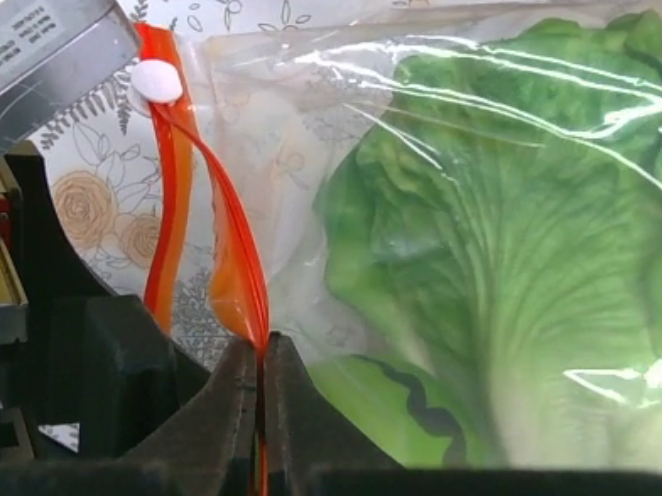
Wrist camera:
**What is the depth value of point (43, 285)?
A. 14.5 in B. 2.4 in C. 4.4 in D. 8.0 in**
D.

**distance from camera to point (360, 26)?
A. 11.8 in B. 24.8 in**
A.

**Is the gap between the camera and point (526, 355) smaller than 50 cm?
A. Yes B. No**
A.

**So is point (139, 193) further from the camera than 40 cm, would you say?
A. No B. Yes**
A.

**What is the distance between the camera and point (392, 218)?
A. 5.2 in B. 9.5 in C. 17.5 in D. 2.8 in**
B.

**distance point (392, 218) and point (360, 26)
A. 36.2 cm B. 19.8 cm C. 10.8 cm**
C.

